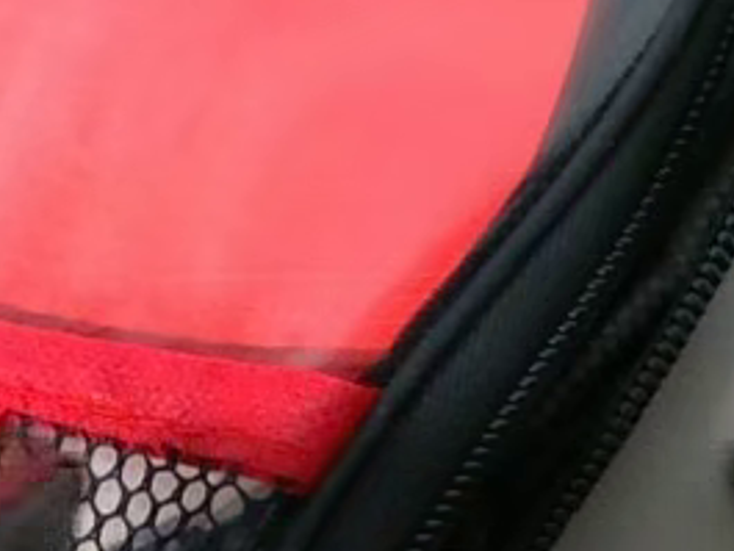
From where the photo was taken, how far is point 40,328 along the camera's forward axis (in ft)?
0.420

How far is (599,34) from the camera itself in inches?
4.05

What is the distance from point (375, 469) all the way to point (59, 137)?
71 millimetres

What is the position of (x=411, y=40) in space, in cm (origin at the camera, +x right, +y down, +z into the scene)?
(0.4, -2.4, 11.6)

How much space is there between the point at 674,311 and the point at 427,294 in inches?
0.88

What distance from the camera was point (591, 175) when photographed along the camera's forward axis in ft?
0.318

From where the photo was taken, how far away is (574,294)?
95 millimetres

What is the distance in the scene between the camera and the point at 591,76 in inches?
3.99

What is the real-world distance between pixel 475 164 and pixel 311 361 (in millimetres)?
24

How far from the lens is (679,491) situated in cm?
10.7

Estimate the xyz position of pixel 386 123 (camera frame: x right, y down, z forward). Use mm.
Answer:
(2, -15, 112)

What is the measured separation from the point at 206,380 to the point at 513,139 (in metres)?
0.037

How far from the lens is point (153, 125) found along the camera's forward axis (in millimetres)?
132

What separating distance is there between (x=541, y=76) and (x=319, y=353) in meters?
0.033

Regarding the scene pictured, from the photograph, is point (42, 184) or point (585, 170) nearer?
point (585, 170)

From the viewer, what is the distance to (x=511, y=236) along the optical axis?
3.83 inches

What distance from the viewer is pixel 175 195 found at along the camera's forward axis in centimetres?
12.5

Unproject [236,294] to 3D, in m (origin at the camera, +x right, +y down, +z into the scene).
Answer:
(-0.013, 0.002, 0.112)
